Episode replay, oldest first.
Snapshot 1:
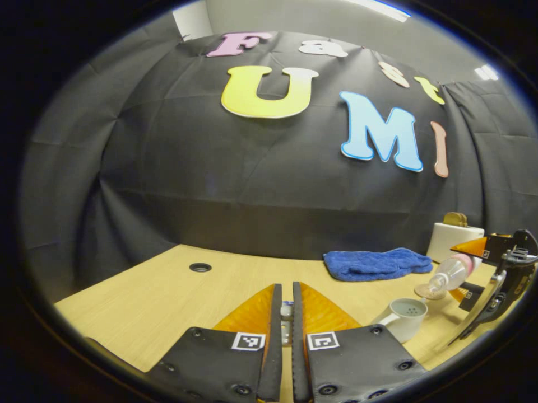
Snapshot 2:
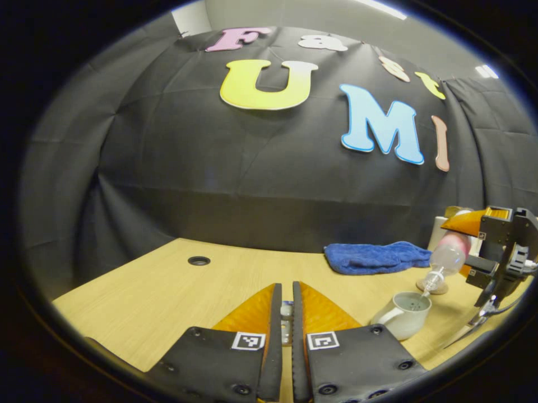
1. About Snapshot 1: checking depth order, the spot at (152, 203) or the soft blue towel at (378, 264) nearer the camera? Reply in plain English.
The nearer one is the soft blue towel at (378, 264).
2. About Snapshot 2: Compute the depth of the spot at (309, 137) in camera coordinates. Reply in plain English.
Roughly 0.524 m from the viewpoint.
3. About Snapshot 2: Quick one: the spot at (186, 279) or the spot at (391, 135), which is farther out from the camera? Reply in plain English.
The spot at (391, 135) is farther.
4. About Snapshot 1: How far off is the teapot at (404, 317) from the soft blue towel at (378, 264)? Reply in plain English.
Looks like 0.334 m.
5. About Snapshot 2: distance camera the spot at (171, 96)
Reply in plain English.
About 0.503 m from the camera.
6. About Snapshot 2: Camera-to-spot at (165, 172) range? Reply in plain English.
About 0.526 m.
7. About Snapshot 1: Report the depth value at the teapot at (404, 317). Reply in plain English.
0.130 m.
